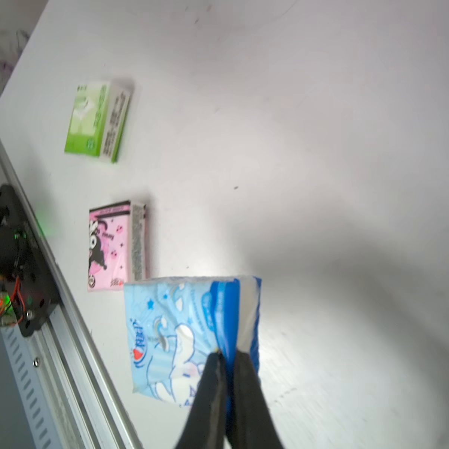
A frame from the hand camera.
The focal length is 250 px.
Question: If this image were split down the middle into two tiles, which tile would hold the green tissue pack located at (x=102, y=98), right or left?
Answer: left

Question: For the quickest grab of the green tissue pack located at (x=102, y=98), should the gripper parked at the left or right edge of the picture be used?
Answer: left

Question: Which direction, right or left, should a viewer glance to move from the pink pack located at (x=117, y=222) over to the boxed blue pack located at (x=189, y=317) in this picture?
Answer: right

Question: Suppose the frame gets spun around a half turn. Would the boxed blue pack located at (x=189, y=317) then be to the left or right of the pink pack located at (x=117, y=222)?
Answer: left

Question: Suppose we store range-from-camera for the green tissue pack located at (x=102, y=98) and the boxed blue pack located at (x=189, y=317). Which gets the minimum of the two ranges, the boxed blue pack located at (x=189, y=317) or the green tissue pack located at (x=102, y=98)?
Answer: the boxed blue pack

